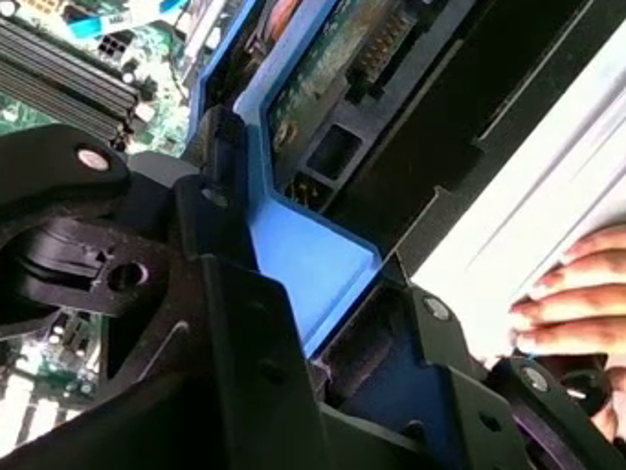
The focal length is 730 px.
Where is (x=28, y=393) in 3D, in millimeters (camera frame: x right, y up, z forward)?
(-182, -102, 447)

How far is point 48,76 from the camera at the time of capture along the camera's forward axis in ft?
1.166

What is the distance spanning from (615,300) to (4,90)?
1.192ft

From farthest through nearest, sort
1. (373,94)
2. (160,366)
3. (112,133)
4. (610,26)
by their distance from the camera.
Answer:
1. (112,133)
2. (610,26)
3. (373,94)
4. (160,366)

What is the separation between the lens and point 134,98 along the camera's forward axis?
365mm

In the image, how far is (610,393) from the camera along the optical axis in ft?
1.539

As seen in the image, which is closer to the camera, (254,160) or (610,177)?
(254,160)

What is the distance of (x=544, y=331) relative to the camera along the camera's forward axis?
18.57 inches

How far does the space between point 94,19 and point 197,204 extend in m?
0.220

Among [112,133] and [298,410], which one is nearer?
[298,410]

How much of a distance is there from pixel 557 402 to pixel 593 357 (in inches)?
14.59

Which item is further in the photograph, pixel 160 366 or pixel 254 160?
pixel 254 160

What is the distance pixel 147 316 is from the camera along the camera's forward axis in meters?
0.111

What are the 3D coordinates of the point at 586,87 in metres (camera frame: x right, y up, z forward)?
(0.151, 0.082, 0.420)

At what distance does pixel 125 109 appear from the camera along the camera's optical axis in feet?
1.205

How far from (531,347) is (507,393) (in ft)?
1.216

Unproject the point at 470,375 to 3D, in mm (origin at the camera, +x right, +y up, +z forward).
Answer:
(25, -22, 119)

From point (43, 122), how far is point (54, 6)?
65 mm

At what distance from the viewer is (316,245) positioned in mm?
131

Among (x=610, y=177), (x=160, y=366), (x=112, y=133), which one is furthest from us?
(x=610, y=177)

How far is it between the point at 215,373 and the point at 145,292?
0.034 meters

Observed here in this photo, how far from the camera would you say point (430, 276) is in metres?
0.473

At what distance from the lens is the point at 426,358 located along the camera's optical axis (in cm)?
11.3
